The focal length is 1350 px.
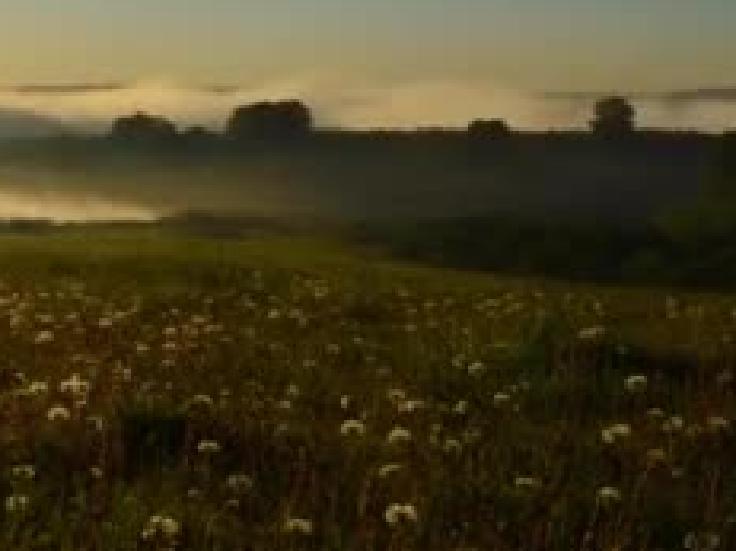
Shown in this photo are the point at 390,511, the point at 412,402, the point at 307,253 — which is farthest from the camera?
the point at 307,253

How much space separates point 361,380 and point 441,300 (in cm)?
1304

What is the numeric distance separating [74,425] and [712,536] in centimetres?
400

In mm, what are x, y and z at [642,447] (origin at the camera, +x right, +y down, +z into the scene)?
(1584, 1009, 8444)

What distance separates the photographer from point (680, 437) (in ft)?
28.8

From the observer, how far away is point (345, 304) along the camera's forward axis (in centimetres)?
2267

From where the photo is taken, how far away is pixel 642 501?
6872 millimetres

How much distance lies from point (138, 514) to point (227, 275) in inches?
1148

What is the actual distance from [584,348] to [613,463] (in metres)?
4.72

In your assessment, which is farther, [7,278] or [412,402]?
[7,278]

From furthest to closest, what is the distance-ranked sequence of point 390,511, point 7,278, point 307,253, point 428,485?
1. point 307,253
2. point 7,278
3. point 428,485
4. point 390,511

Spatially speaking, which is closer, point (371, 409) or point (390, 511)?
point (390, 511)

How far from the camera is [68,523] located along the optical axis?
6.00 metres

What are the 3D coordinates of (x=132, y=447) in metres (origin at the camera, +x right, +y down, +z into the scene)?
(-1.42, 1.04, 8.09)

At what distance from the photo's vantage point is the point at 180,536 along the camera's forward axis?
585 cm

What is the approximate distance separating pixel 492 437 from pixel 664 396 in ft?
8.92

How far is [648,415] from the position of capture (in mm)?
9654

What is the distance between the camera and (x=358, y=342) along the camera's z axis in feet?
51.6

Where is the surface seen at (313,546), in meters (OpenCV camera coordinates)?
(-0.24, 1.13, 5.76)

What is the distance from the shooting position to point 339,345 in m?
15.2

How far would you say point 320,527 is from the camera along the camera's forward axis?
20.2 feet

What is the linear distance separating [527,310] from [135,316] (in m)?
6.07

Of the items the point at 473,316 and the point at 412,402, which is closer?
the point at 412,402
